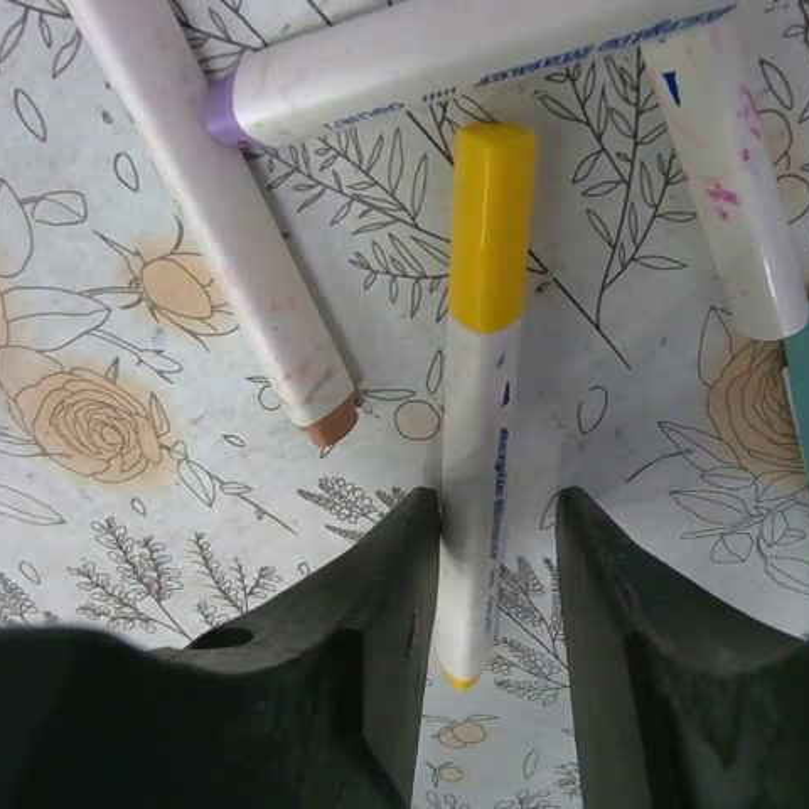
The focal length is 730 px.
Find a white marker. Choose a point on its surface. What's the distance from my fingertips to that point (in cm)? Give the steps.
Where the fingertips would meet: pixel (496, 502), depth ~ 14.9 cm
White marker: pixel (732, 186), depth ~ 10.5 cm
Ahead = object depth - fingertip depth = 10.5 - 14.9 = -4.4 cm
Right of the fingertips ~ 3.4 cm
Down from the fingertips ~ -5.1 cm
Straight-line distance = sqrt(ahead**2 + right**2 + down**2) = sqrt((-4.4)**2 + 3.4**2 + (-5.1)**2) = 7.5 cm
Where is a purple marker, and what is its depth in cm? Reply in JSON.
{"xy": [454, 68], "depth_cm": 9.0}
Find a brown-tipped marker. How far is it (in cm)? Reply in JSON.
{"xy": [218, 219], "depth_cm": 11.0}
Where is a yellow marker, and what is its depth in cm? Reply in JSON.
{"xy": [487, 337], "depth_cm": 12.1}
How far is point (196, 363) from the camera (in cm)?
13.6
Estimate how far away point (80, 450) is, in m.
0.147
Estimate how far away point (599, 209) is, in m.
0.119
